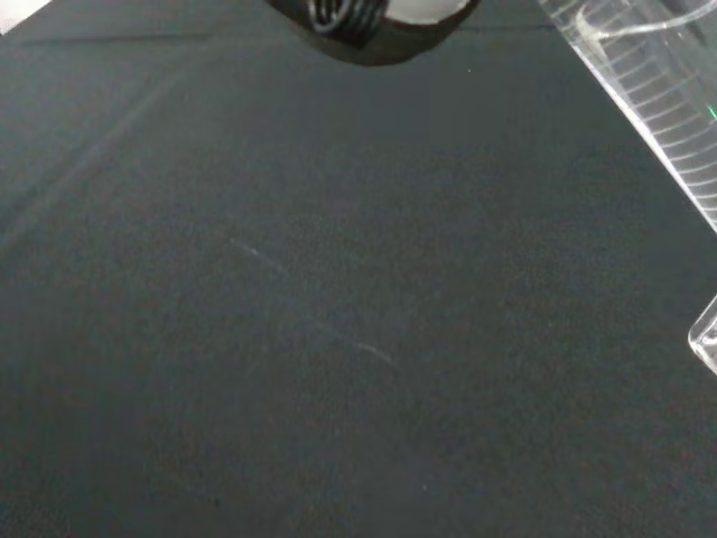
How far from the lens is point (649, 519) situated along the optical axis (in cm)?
20.6

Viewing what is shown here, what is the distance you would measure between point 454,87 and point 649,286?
0.18 metres

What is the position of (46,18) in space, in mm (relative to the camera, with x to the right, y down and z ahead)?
(-284, -227, 623)

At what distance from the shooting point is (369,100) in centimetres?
40.9

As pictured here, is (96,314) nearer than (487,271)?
No

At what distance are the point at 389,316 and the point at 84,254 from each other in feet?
0.57

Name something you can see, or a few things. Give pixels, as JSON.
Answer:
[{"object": "clear graduated cylinder", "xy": [661, 94]}]

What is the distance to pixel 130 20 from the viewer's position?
1.892ft

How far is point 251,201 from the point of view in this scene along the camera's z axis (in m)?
0.36

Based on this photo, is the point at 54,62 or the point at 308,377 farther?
the point at 54,62

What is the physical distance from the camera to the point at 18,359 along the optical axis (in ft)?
1.02

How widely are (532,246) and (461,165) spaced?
7.0cm

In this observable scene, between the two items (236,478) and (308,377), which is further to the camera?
(308,377)

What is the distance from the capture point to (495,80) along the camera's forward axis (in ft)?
1.29

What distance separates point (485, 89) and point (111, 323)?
23.7 cm

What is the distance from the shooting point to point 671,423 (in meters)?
0.23

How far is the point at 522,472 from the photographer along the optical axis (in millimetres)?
224

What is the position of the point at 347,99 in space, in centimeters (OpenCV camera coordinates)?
(-0.8, -10.3, 41.4)
